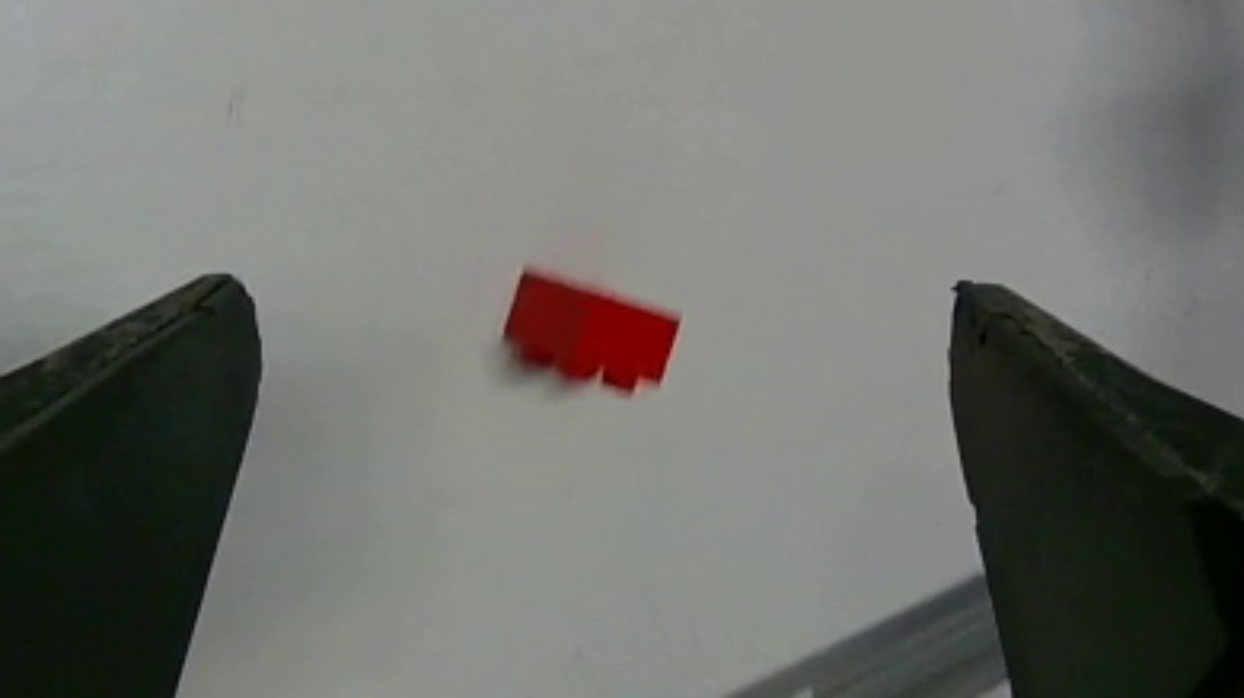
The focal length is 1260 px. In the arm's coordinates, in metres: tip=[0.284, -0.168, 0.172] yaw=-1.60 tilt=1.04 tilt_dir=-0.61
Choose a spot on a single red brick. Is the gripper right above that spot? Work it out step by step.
Single red brick: at (594, 329)
Where the gripper would land: (119, 201)
Offset right in the picture ≈ 0.105 m
Offset up in the picture ≈ -0.038 m
Picture right, in the arm's axes = (cos(yaw), sin(yaw)) = (cos(-1.60), sin(-1.60)) = (-0.029, -1.000)
Picture up, in the arm's axes = (-sin(yaw), cos(yaw)) = (1.000, -0.029)
Move = offset right * picture right + offset up * picture up = 0.105 * (-0.029, -1.000) + (-0.038) * (1.000, -0.029) = (-0.041, -0.104) m
New position = tip + move = (0.284, -0.168) + (-0.041, -0.104) = (0.243, -0.272) m
Distance to move = sqrt((-0.041)^2 + (-0.104)^2) = 0.112 m
Lined up (within 0.02 m)? 0.112 >= 0.02, so no
